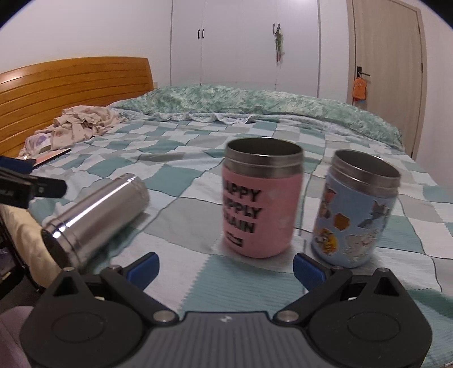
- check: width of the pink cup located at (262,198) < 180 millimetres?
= yes
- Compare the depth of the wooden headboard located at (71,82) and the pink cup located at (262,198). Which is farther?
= wooden headboard
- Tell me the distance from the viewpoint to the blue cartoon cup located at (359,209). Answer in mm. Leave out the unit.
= 163
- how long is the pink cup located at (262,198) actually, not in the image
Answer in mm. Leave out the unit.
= 133
